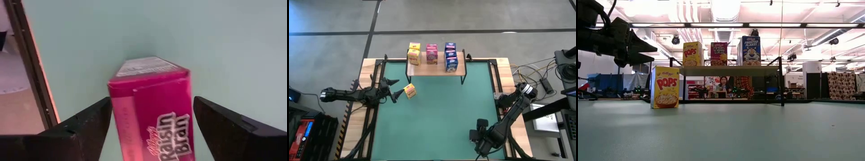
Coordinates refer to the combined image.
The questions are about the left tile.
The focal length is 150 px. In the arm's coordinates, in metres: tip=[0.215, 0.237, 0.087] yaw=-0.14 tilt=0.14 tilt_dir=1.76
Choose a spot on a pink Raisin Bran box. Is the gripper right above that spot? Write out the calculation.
Pink Raisin Bran box: pixel (152, 107)
Going straight down, the gripper lands at: (161, 104)
Error right in the picture: about -0.006 m
Error up in the picture: about 0.009 m, ignoring height (the point only appears below the landing spot because of the viewpoint)
Picture right, in the arm's axes = (cos(yaw), sin(yaw)) = (cos(-0.14), sin(-0.14)) = (0.990, -0.140)
Picture up, in the arm's axes = (-sin(yaw), cos(yaw)) = (0.140, 0.990)
Move = error right * picture right + error up * picture up = -0.006 * (0.990, -0.140) + 0.009 * (0.140, 0.990) = (-0.005, 0.010) m
Target = tip + move = (0.215, 0.237) + (-0.005, 0.010) = (0.210, 0.247) m
Length of the move = sqrt((-0.005)^2 + 0.010^2) = 0.011 m
Lined up (within 0.02 m)? 0.011 < 0.02, so yes
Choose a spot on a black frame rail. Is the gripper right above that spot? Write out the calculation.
Black frame rail: pixel (31, 71)
Going straight down, the gripper lands at: (161, 104)
Error right in the picture: about -0.169 m
Error up in the picture: about 0.009 m
Picture right, in the arm's axes = (cos(yaw), sin(yaw)) = (cos(-0.14), sin(-0.14)) = (0.990, -0.140)
Picture up, in the arm's axes = (-sin(yaw), cos(yaw)) = (0.140, 0.990)
Move = error right * picture right + error up * picture up = -0.169 * (0.990, -0.140) + 0.009 * (0.140, 0.990) = (-0.166, 0.033) m
Target = tip + move = (0.215, 0.237) + (-0.166, 0.033) = (0.049, 0.270) m
Length of the move = sqrt((-0.166)^2 + 0.033^2) = 0.169 m
Lined up (within 0.02 m)? 0.169 >= 0.02, so no
